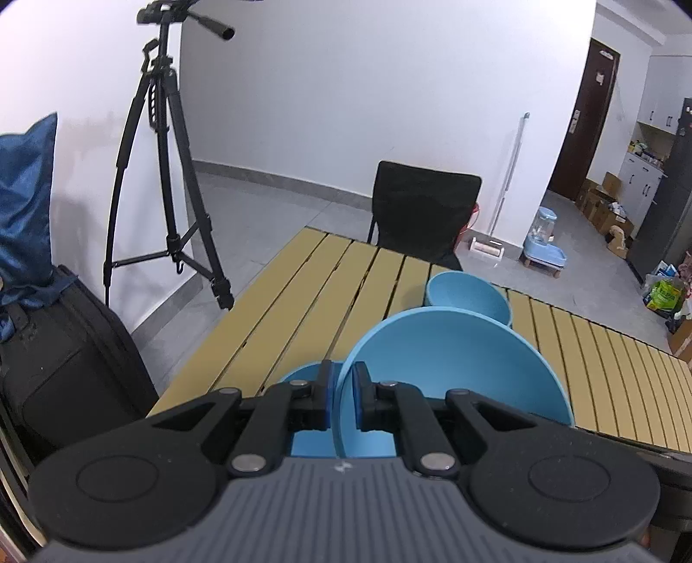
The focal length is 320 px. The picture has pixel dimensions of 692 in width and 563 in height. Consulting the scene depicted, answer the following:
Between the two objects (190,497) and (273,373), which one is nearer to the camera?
(190,497)

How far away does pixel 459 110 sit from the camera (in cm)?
142.1

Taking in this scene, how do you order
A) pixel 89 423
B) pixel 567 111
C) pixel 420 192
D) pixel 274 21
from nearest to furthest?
1. pixel 89 423
2. pixel 420 192
3. pixel 567 111
4. pixel 274 21

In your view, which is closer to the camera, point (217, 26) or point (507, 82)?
point (217, 26)

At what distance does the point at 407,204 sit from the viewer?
3.188ft

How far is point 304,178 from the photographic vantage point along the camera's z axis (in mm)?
1995

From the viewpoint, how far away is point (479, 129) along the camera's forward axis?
1439 millimetres

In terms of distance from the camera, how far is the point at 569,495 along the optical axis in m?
0.04

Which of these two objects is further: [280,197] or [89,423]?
[280,197]

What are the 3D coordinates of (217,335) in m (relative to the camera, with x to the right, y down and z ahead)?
(-0.193, 0.070, 0.458)

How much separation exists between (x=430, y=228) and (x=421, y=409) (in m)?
1.01

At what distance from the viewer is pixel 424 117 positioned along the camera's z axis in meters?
1.51

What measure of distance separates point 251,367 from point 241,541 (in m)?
0.41

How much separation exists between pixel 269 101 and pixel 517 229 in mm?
1690

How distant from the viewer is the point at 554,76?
109.8 centimetres

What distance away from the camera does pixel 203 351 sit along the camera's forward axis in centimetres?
43.2

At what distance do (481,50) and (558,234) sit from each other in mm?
1759

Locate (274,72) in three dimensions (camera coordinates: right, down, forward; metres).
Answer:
(-0.428, -1.308, 1.608)

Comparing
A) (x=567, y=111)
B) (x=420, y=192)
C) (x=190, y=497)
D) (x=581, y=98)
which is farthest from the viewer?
(x=581, y=98)

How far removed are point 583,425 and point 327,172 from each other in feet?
6.11

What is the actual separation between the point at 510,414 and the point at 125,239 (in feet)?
3.27

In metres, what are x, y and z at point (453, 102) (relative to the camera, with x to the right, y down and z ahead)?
(0.561, -0.965, 1.409)

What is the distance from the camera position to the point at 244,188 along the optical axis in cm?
206.8
